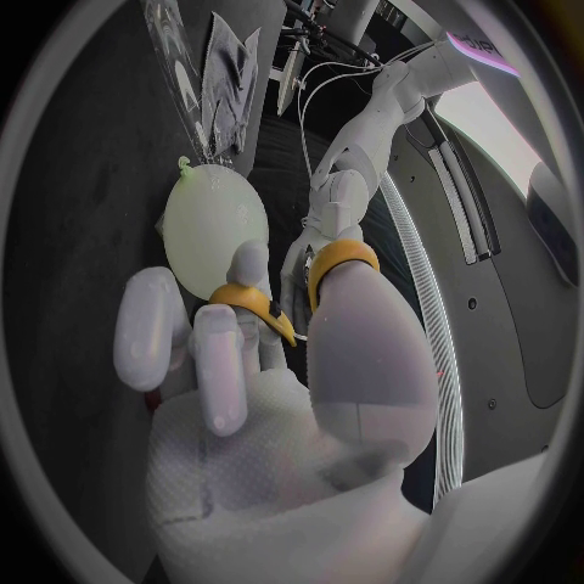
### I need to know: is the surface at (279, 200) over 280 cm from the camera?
no

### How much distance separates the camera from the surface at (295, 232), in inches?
Estimated at 41.1 in.

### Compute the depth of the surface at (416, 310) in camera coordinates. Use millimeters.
I'd estimate 1250 mm.

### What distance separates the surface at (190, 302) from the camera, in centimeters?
About 35.1 cm.

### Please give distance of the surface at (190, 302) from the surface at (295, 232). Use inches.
32.1 in or so.

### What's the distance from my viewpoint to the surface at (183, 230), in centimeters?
That's 15.8 cm.

